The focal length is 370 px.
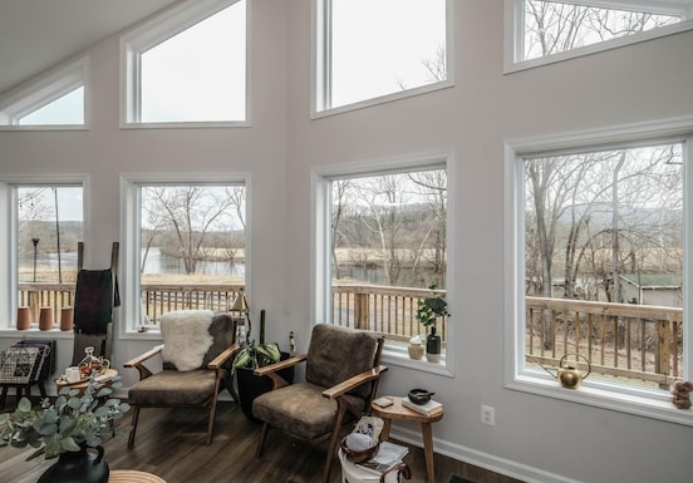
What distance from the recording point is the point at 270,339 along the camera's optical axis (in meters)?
3.51

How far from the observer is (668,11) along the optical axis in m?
2.12

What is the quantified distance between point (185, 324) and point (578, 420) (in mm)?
3013

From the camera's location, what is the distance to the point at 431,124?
107 inches

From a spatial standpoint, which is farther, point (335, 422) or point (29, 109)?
point (29, 109)

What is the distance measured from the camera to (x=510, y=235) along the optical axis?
95.1 inches

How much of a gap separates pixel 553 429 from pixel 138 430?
3.00 meters

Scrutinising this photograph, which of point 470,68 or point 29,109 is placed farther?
point 29,109

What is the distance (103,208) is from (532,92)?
3834 millimetres

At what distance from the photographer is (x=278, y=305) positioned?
11.5ft

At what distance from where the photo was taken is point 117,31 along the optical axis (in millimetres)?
3674

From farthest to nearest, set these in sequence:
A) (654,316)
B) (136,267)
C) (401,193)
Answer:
1. (136,267)
2. (401,193)
3. (654,316)

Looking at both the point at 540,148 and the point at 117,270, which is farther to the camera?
the point at 117,270

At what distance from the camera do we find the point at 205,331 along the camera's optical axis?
3.29m

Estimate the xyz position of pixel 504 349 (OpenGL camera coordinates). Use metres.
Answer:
(1.03, -0.71, -2.42)

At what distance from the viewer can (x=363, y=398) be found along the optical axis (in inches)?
104

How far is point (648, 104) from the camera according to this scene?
6.61ft

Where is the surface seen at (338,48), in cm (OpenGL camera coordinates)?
(-7, 177, -341)

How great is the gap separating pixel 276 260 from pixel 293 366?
0.97 meters

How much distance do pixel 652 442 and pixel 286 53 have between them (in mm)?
3927

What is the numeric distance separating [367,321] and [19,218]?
375 cm

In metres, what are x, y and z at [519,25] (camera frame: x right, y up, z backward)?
(1.16, 1.45, -2.47)

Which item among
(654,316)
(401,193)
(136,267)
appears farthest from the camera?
(136,267)
